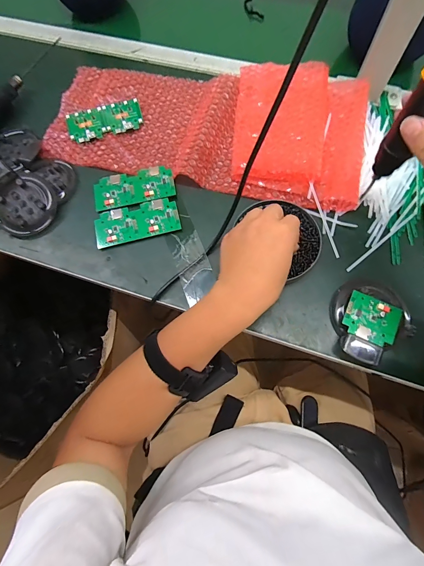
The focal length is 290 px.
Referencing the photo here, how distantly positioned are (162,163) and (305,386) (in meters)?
0.448

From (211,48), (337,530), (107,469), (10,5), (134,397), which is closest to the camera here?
(337,530)

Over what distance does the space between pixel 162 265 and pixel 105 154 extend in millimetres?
204

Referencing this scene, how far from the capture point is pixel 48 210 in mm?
418

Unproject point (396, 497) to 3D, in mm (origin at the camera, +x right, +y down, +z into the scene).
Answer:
(279, 324, 443)

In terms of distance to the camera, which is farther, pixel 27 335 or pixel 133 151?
pixel 27 335

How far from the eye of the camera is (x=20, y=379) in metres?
0.865

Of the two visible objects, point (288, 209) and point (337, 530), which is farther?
point (288, 209)

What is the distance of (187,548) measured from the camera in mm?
224

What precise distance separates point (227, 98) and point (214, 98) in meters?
0.021

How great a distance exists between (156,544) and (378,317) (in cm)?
31.1

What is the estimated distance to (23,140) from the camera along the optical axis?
1.513 feet

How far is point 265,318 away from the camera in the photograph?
368 mm

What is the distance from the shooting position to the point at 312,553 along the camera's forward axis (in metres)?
0.235

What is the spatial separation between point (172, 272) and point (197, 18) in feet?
1.926

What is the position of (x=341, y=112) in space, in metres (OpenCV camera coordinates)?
(0.189, -0.248, 0.428)

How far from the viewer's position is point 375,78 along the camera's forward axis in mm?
424

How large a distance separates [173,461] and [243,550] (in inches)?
8.17

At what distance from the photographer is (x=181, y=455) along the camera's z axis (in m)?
0.421

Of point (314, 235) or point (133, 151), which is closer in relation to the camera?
point (314, 235)

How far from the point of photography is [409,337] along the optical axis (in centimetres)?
34.9

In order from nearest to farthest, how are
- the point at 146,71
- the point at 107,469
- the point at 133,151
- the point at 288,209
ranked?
the point at 107,469, the point at 288,209, the point at 133,151, the point at 146,71

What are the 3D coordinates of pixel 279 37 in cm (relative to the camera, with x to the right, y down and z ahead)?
(13.9, -50.5, 60.3)
